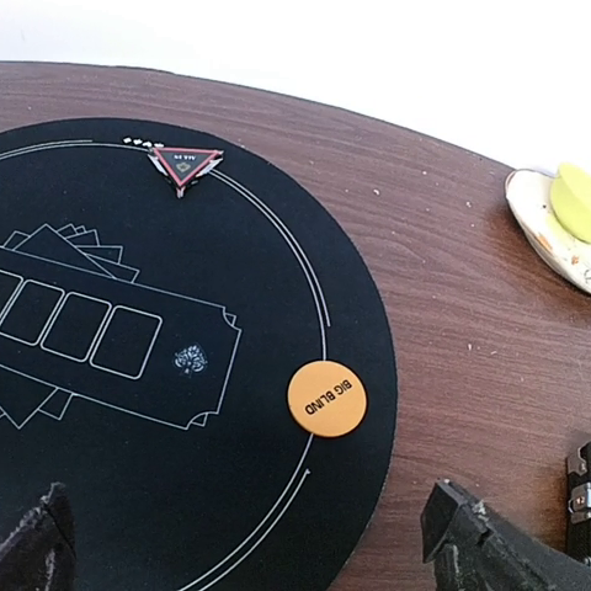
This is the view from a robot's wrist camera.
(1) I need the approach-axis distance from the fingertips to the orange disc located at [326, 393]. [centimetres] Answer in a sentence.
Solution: Ignoring sideways offset, the orange disc located at [326, 393] is ahead of the fingertips along the gripper's axis by 13.6cm.
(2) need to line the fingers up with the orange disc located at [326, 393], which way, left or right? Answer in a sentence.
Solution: To line up with the orange disc located at [326, 393], the gripper must shift right.
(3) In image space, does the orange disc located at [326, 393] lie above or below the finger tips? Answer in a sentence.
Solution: In the camera image, the orange disc located at [326, 393] is above the finger tips.
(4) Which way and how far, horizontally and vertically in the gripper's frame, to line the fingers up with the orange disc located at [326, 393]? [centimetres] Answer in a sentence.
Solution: In the gripper's frame, pointing the fingers straight at the orange disc located at [326, 393] calls for a shift of 4.6cm to the right and 6.6cm down.
